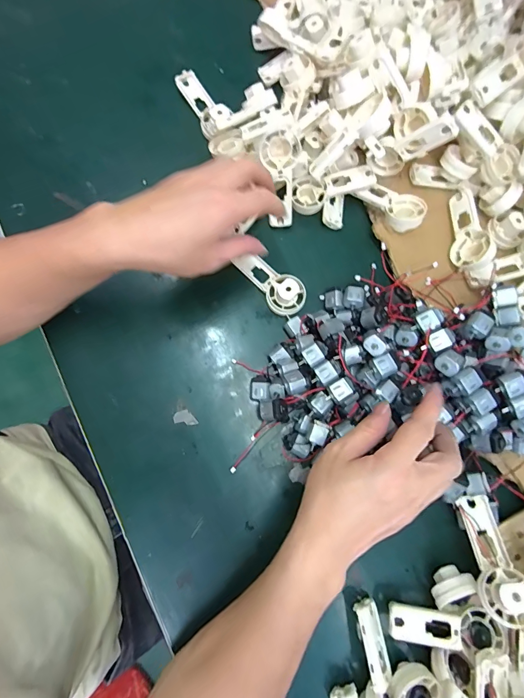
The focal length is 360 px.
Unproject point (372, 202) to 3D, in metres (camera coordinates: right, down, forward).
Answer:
(0.120, -0.161, 0.397)

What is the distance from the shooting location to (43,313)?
30.5 centimetres

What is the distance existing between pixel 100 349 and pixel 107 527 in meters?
0.199

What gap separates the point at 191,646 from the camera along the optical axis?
289 mm

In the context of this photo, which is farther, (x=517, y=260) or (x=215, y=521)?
(x=517, y=260)

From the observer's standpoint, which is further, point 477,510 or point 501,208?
point 501,208

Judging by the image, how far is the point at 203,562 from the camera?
1.080ft

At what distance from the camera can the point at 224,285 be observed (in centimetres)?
39.0

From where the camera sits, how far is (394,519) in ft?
0.895

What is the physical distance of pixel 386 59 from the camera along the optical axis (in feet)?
1.139

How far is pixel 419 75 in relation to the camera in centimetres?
34.7

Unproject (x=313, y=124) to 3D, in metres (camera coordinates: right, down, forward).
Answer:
(0.055, -0.244, 0.389)

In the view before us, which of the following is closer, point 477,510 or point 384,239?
point 477,510

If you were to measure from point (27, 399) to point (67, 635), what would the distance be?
34.92 inches

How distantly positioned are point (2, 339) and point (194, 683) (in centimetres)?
31.3

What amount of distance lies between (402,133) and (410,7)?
168mm

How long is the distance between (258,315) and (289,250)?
8.8 centimetres

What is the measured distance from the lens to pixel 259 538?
337mm

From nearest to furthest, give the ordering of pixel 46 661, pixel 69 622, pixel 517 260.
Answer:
1. pixel 46 661
2. pixel 69 622
3. pixel 517 260

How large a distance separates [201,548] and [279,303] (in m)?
0.243

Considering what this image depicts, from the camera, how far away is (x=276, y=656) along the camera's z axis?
25.8 centimetres

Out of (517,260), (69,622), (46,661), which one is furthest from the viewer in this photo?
(517,260)

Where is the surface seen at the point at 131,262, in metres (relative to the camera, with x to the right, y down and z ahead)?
(-0.096, -0.064, 0.262)
